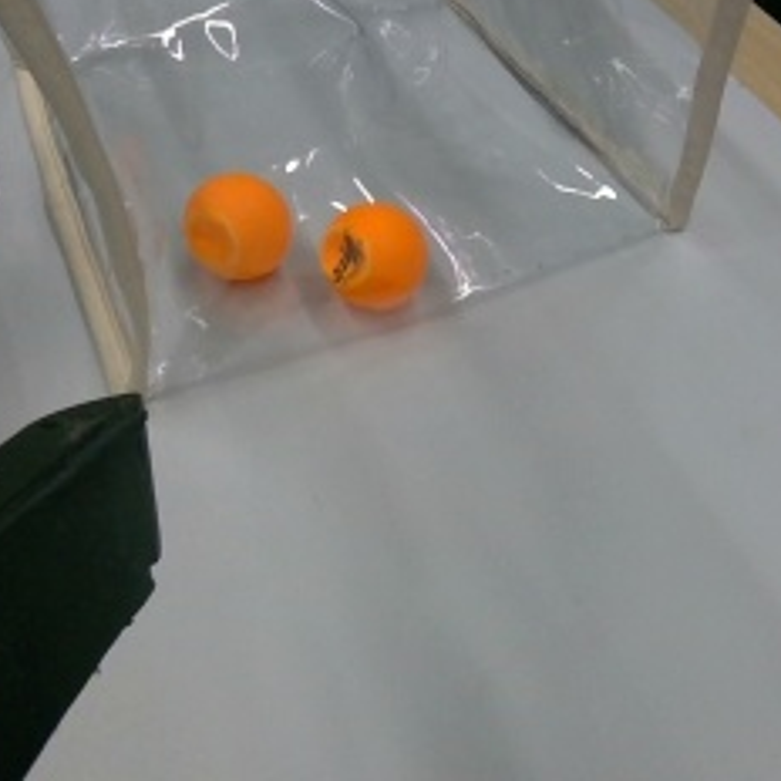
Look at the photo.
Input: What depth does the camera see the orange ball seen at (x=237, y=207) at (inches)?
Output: Estimated at 10.6in.
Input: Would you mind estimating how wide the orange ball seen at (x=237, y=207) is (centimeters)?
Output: Approximately 4.0cm.
